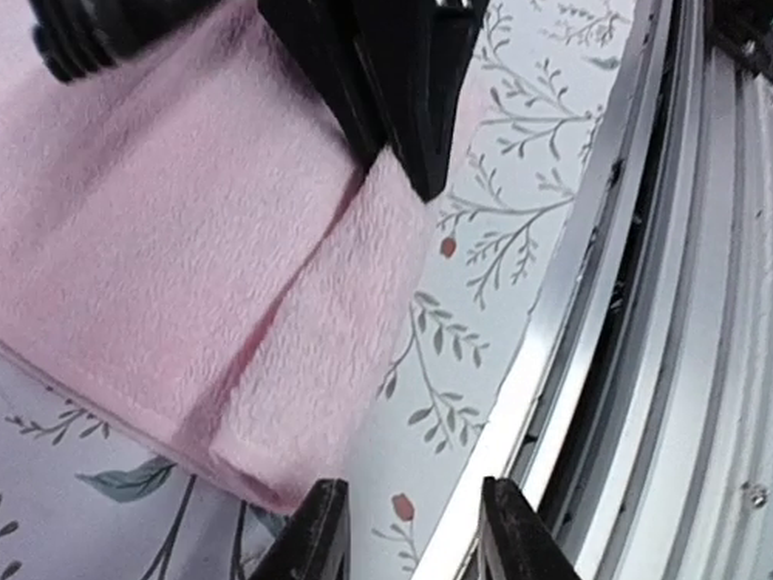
Need depth of the fluffy pink towel at (163,232) from the camera.
(1) 0.23 metres (2) 0.05 metres (3) 0.14 metres (4) 0.08 metres
(3)
What left-right and up-down translation of the end effector aligns it with the fluffy pink towel at (163,232), leaving depth alone?
(1) right 0.07 metres, down 0.03 metres (2) right 0.07 metres, up 0.03 metres (3) left 0.07 metres, down 0.03 metres (4) left 0.07 metres, up 0.03 metres
(4)
